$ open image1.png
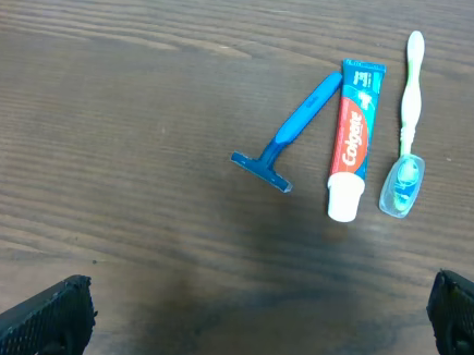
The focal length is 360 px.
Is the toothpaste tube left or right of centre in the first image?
Right
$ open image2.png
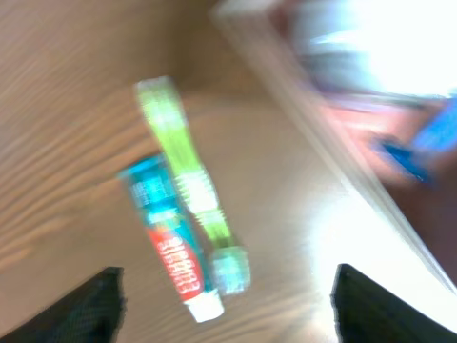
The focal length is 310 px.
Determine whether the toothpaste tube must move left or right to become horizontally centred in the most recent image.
Right
